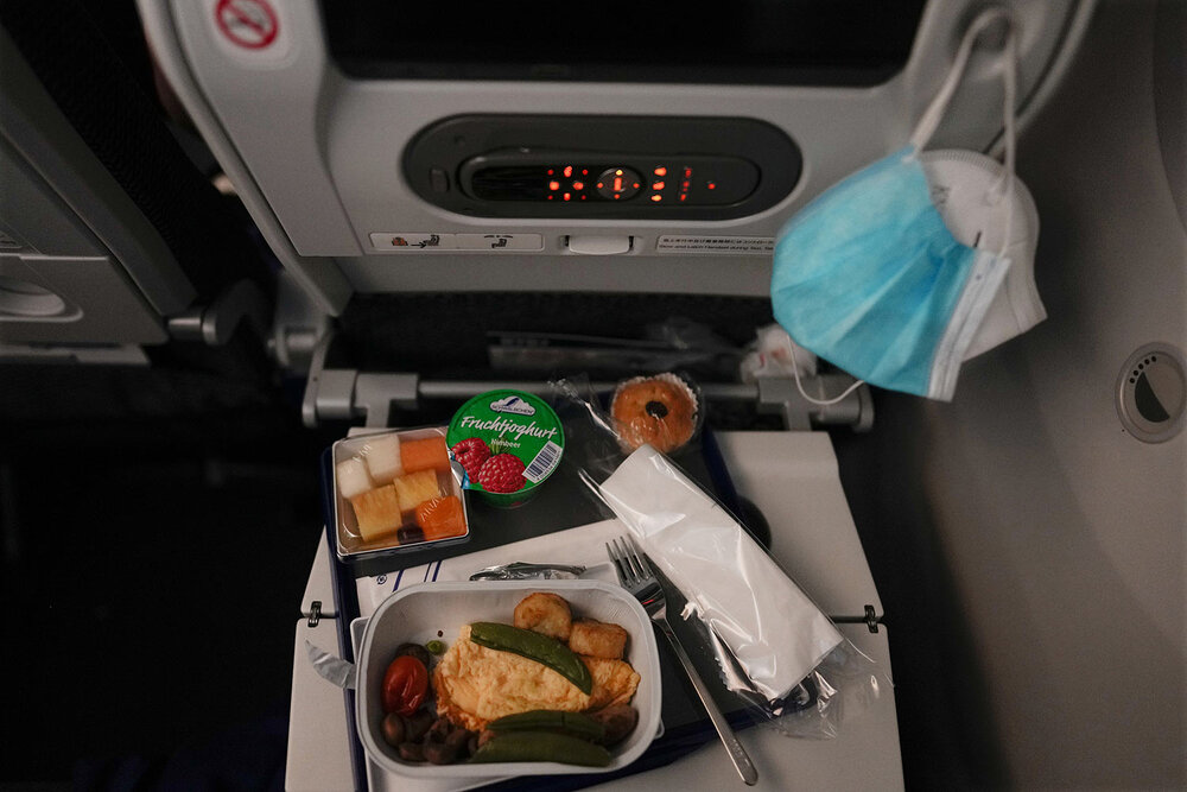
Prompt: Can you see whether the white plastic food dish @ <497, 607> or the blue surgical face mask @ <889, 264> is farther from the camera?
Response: white plastic food dish

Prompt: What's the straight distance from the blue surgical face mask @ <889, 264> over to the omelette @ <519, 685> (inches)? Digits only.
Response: 12.5

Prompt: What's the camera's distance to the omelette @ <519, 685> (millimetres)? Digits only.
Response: 474

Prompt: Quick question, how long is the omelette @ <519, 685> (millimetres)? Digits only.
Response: 121

